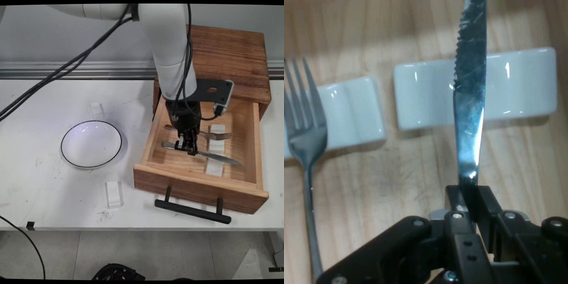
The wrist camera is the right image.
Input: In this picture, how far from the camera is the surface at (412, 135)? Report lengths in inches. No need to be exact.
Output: 10 inches
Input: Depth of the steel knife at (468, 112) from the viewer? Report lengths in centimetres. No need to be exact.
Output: 18 centimetres
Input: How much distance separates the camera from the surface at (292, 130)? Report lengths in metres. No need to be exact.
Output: 0.24 metres
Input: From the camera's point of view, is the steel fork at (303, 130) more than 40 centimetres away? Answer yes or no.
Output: no
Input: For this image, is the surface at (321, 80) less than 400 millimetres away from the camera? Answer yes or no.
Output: yes
